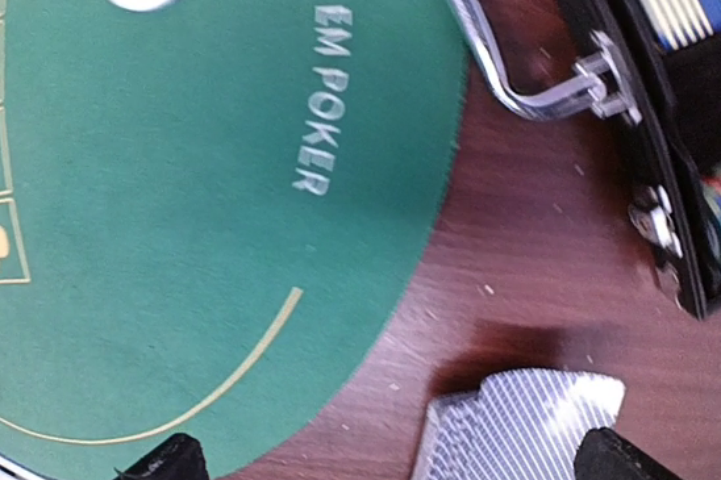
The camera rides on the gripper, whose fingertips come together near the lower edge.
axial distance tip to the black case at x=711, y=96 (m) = 0.094
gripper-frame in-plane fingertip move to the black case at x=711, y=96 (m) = right 0.136, then up 0.078
